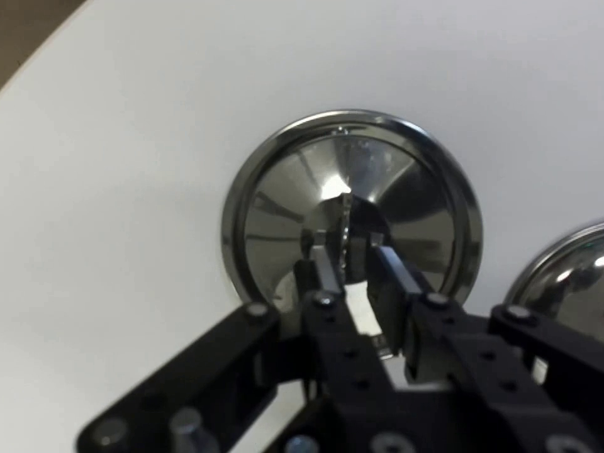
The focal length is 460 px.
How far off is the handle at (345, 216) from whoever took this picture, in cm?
The handle at (345, 216) sits about 18.2 cm away.

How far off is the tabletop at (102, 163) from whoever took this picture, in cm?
The tabletop at (102, 163) sits about 19.7 cm away.

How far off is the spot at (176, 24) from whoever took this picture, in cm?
The spot at (176, 24) sits about 18.5 cm away.

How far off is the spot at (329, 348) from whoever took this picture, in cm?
The spot at (329, 348) sits about 10.2 cm away.

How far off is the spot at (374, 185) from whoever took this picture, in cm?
The spot at (374, 185) sits about 18.1 cm away.

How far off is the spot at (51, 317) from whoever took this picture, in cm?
The spot at (51, 317) sits about 21.1 cm away.

